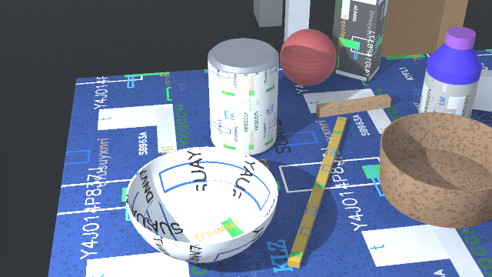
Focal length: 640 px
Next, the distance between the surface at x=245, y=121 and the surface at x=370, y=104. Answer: ~7 in
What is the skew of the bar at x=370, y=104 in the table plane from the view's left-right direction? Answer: ~15 deg
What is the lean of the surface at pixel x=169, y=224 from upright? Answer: ~51 deg
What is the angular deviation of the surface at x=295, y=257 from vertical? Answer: ~89 deg
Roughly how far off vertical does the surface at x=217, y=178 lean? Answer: ~34 deg
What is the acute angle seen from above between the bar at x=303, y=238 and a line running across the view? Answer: ~73 deg
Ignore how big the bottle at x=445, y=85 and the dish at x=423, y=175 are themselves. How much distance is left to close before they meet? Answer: ~1 in
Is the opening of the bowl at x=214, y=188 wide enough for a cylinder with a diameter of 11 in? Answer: no
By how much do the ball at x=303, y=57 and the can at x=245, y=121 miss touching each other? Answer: ~3 in
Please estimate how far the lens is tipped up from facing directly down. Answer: ~55 deg
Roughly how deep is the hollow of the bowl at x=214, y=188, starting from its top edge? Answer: ~2 in
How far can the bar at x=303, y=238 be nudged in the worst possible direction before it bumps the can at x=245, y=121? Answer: ~2 in
